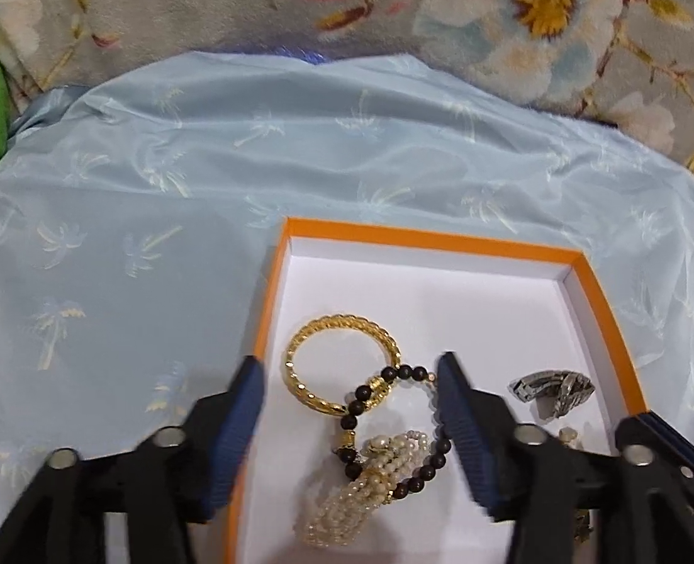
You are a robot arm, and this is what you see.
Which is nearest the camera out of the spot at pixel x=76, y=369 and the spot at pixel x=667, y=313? spot at pixel x=76, y=369
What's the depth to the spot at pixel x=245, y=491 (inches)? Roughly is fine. 6
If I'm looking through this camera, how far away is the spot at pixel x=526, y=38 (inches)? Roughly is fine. 12
